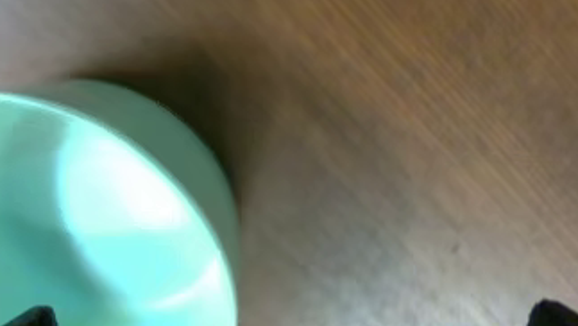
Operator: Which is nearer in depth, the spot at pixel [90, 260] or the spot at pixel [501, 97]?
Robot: The spot at pixel [501, 97]
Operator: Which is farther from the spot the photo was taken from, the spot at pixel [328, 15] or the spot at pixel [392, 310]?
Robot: The spot at pixel [392, 310]
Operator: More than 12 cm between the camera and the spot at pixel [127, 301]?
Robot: Yes
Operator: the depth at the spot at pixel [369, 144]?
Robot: About 18.8 cm
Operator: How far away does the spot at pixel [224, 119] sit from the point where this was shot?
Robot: About 19.4 cm
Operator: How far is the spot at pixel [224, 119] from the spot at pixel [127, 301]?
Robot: About 8.7 cm
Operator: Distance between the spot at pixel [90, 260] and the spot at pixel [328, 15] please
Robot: About 13.2 cm
